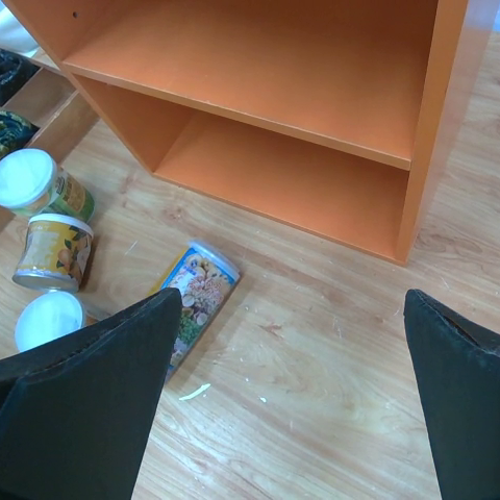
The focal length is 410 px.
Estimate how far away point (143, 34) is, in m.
0.360
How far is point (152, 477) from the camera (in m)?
0.383
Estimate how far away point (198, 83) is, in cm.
32.5
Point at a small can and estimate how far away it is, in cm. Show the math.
Location: (57, 247)
Endpoints: (44, 289), (65, 216)
Size in the image = sqrt((65 - 44)**2 + (289 - 216)**2) = 76 px
Physical size ~ 8.4 cm
Distance = focal length * physical size / size in the image = 410 * 8.4 / 76 = 45.3 cm
